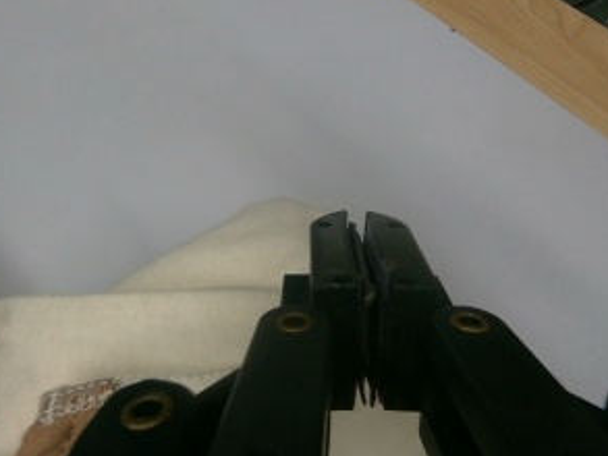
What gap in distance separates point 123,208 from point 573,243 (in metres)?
0.209

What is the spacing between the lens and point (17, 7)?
27.0cm

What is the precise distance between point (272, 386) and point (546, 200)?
0.199 metres

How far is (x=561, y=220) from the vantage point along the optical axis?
0.210 meters

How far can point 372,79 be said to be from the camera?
244 mm

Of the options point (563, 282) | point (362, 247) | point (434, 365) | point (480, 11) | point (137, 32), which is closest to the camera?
point (434, 365)

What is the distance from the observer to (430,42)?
25.6cm

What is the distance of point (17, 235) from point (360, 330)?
187 mm

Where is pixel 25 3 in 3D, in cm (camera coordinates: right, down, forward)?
(-16.7, -13.5, 27.1)

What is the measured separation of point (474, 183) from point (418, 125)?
0.042 meters

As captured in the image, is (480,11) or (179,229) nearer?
(179,229)

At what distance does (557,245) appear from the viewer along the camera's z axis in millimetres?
205

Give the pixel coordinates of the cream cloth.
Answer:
[142, 322]

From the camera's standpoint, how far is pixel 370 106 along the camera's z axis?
236mm

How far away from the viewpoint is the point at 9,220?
0.209 metres

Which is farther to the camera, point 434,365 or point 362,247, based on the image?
point 362,247

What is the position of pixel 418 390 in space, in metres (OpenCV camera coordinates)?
(0.021, 0.029, 0.081)

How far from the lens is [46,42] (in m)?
0.257
